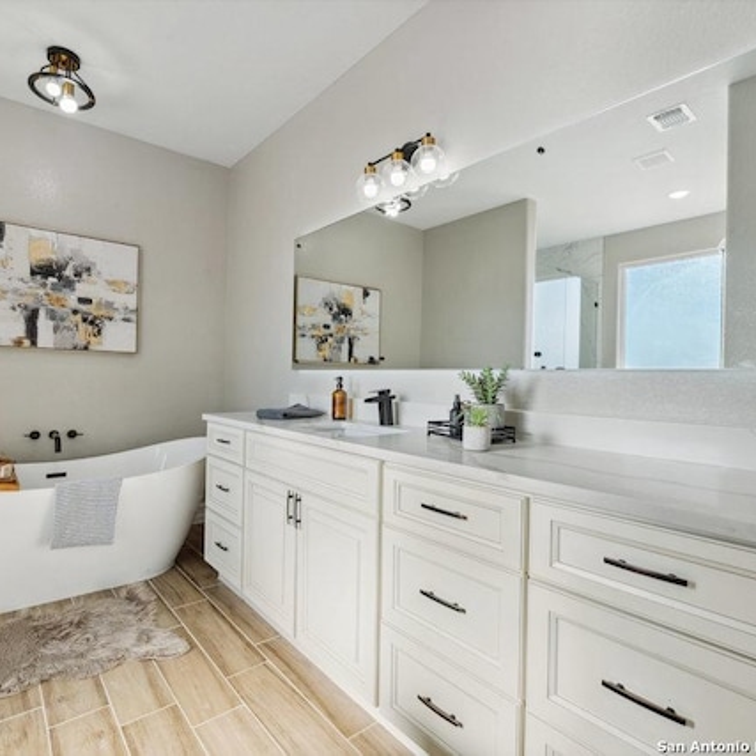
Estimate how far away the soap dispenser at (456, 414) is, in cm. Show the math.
Opposite edges: (456, 394), (456, 439)
True size: about 16.5 cm
Size in the image = 439 - 394 = 45 px
Focal length: about 460 px
Depth = focal length * true size / size in the image = 460 * 16.5 / 45 = 168.7 cm
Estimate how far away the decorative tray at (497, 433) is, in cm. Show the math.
Opposite edges: (426, 429), (516, 435)
True size: about 32.9 cm
Size in the image = sqrt((516 - 426)^2 + (435 - 429)^2) = 90 px
Depth = focal length * true size / size in the image = 460 * 32.9 / 90 = 168.2 cm
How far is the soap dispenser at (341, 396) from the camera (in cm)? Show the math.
Opposite edges: (340, 376), (340, 421)
True size: about 23.4 cm
Size in the image = 421 - 376 = 45 px
Depth = focal length * true size / size in the image = 460 * 23.4 / 45 = 239.2 cm
